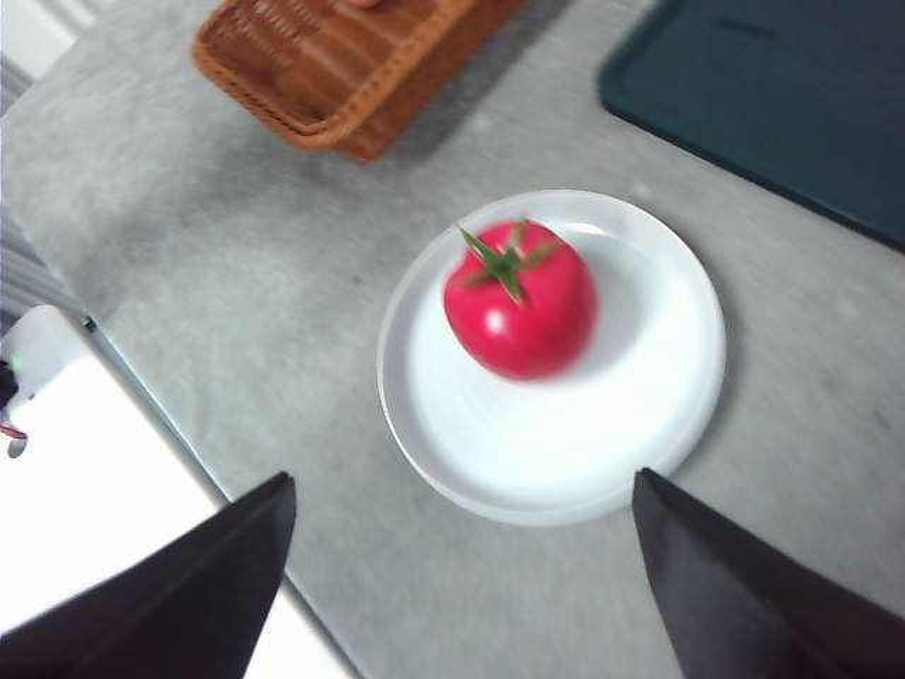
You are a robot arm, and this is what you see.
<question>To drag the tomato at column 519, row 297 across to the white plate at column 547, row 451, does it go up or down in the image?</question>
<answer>down</answer>
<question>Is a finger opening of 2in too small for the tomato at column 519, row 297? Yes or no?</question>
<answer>yes</answer>
